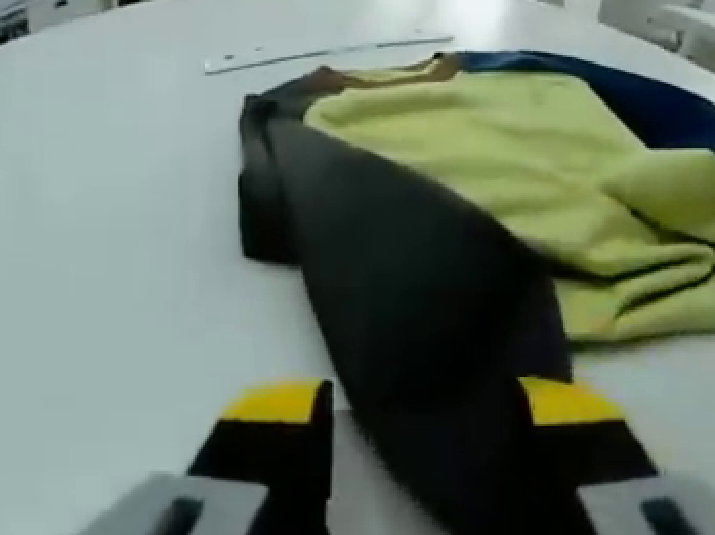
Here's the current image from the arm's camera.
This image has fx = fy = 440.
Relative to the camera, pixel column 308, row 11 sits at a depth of 56 cm.
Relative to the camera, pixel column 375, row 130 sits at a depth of 27 cm.
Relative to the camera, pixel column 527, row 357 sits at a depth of 13 cm.
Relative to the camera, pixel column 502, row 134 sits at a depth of 27 cm.
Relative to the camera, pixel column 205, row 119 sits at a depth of 30 cm.
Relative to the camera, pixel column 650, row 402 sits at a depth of 13 cm.
